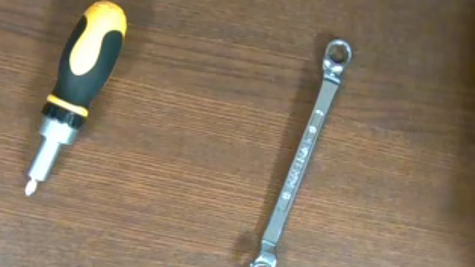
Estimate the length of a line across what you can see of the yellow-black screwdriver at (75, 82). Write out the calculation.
True size ≈ 11.0 cm
Opposite edges: (28, 178), (115, 5)
Size in the image = √((115 - 28)² + (178 - 5)²) = 194 px
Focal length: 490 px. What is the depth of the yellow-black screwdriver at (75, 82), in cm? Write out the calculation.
Depth = focal length · true size / size in the image = 490 · 11.0 / 194 = 27.8 cm
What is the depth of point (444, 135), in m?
0.336
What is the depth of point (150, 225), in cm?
30.1
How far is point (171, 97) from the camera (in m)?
0.308
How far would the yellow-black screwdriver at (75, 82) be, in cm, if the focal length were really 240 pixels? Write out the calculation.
Depth = focal length · true size / size in the image = 240 · 11.0 / 194 = 13.6 cm
